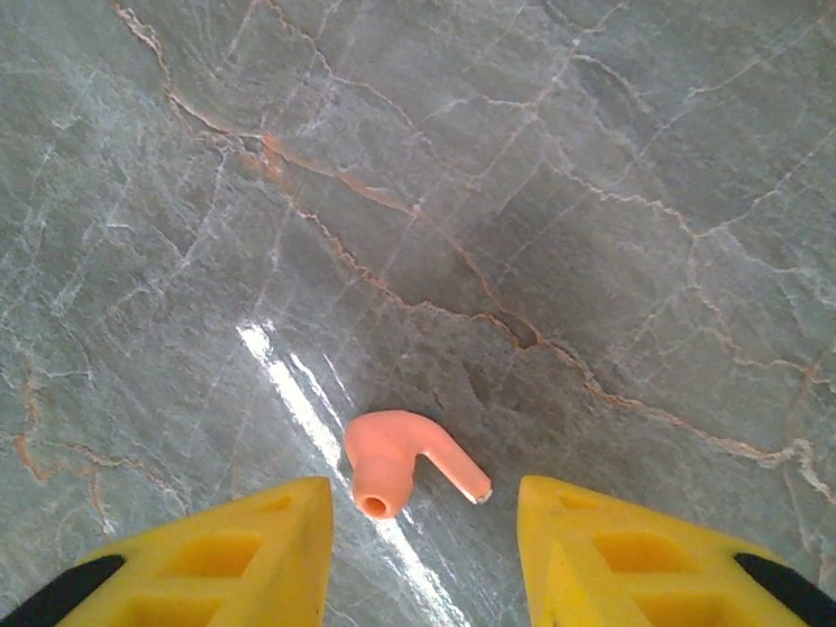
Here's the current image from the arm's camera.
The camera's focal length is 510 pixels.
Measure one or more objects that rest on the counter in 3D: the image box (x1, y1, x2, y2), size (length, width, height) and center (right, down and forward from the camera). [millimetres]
orange plastic hook: [345, 410, 491, 519], [30, 18, 17], [-1, 31, 105] mm

